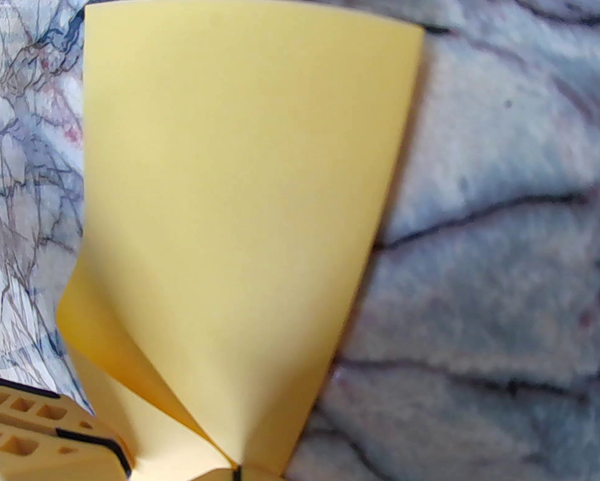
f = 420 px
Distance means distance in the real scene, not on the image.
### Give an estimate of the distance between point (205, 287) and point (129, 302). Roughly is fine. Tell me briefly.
I get 38 millimetres.

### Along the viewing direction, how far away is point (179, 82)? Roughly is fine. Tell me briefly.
Roughly 80 millimetres from the viewpoint.

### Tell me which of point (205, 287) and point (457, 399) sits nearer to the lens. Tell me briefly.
Point (457, 399) is closer.

